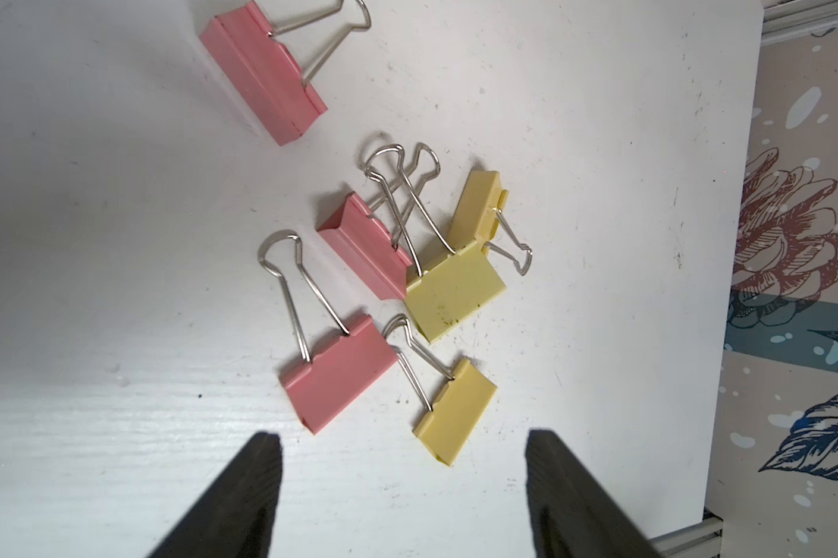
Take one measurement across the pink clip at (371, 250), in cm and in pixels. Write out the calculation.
Physical size ~ 5.1 cm
Opposite edges: (336, 212), (405, 287)
Size in the image = sqrt((405 - 336)**2 + (287 - 212)**2) = 102 px
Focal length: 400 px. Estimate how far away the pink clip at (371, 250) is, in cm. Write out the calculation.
Distance = focal length * physical size / size in the image = 400 * 5.1 / 102 = 20.0 cm
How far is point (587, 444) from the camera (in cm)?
34.6
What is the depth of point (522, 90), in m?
0.283
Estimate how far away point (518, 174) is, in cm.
28.2
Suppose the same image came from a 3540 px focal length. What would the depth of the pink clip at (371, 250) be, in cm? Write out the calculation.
Distance = focal length * physical size / size in the image = 3540 * 5.1 / 102 = 177.0 cm
